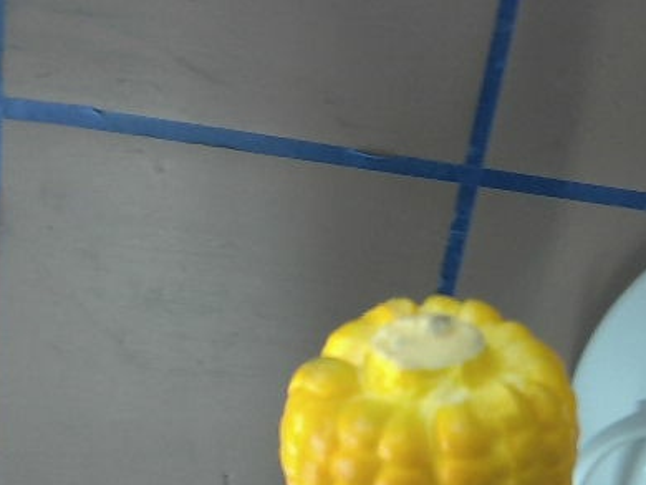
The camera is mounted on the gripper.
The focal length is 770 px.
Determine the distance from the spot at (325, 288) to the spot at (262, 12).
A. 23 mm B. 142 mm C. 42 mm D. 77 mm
B.
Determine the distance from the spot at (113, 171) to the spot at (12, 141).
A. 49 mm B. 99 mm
A.
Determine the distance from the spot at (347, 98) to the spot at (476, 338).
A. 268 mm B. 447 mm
A.
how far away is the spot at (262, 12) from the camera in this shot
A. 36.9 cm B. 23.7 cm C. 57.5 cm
A.
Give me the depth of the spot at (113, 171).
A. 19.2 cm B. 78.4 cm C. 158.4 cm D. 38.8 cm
D.
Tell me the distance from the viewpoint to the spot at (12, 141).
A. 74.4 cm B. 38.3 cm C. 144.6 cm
B.
